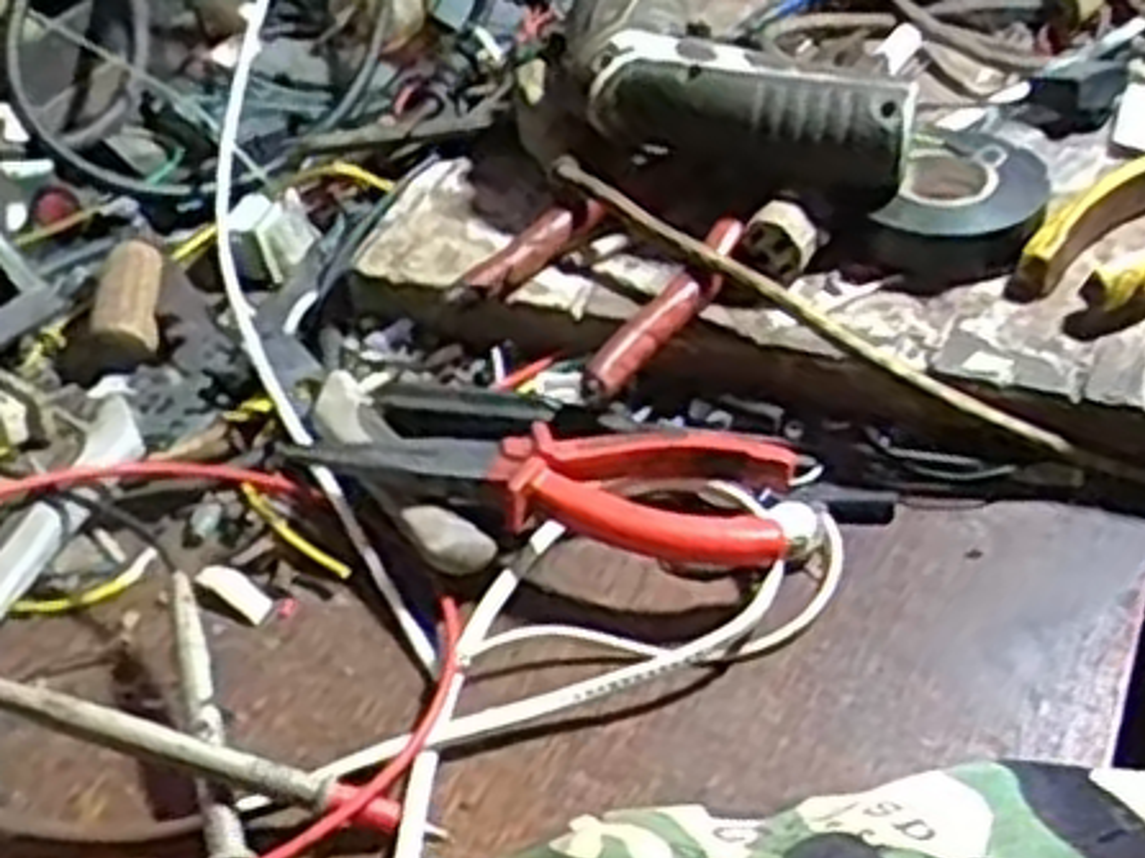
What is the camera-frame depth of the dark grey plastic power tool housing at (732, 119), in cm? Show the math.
Edges: (587, 86), (908, 153)
Actual size parallel to the image plane ≈ 11.6 cm
Size in the image = sqrt((908 - 587)^2 + (153 - 86)^2) = 328 px
Focal length ≈ 1510 px
Depth = focal length * actual size / size in the image = 1510 * 11.6 / 328 = 53.4 cm
